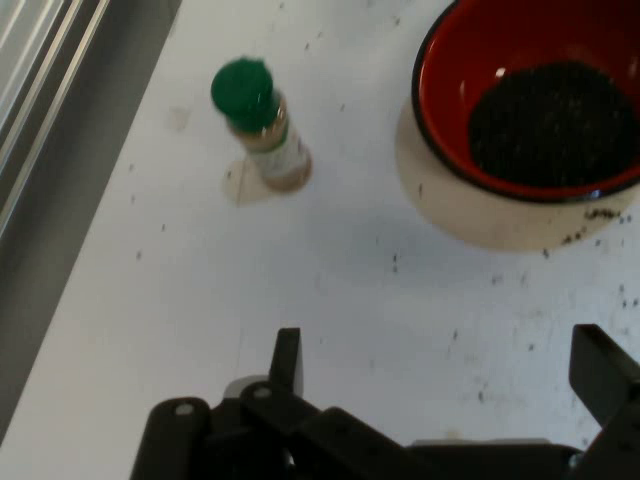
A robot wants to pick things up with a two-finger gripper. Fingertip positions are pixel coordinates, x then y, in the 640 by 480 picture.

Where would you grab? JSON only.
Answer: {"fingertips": [[213, 140], [299, 86]]}

